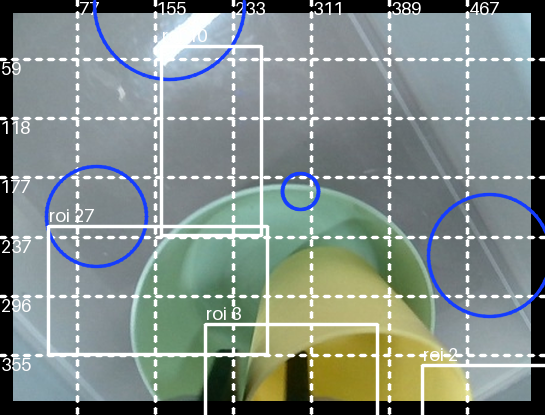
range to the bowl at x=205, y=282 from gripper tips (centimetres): 7.4
